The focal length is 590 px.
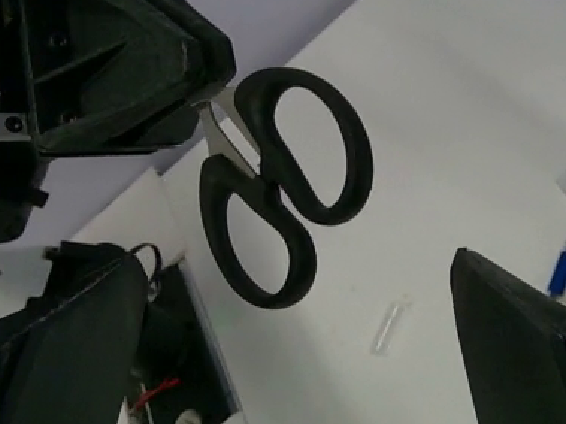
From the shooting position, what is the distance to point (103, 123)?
199mm

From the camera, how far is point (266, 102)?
6.05 inches

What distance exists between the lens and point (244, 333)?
1.711 ft

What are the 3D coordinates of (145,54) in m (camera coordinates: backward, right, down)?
(-0.184, -0.043, -0.049)

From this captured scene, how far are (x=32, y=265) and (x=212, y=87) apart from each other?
343mm

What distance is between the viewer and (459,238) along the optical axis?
445 mm

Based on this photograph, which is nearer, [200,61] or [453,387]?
[200,61]

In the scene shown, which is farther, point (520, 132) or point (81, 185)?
point (81, 185)

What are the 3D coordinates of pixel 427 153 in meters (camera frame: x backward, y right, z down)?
(-0.508, 0.127, -0.052)

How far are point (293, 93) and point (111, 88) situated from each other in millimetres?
487

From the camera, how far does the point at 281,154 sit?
153mm

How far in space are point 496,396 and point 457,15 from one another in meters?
0.540

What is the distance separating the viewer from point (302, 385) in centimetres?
45.8

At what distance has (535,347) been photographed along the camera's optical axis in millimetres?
95

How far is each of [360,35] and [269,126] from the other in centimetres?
54.4

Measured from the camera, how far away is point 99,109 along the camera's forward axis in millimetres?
209

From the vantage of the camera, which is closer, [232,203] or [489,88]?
[489,88]
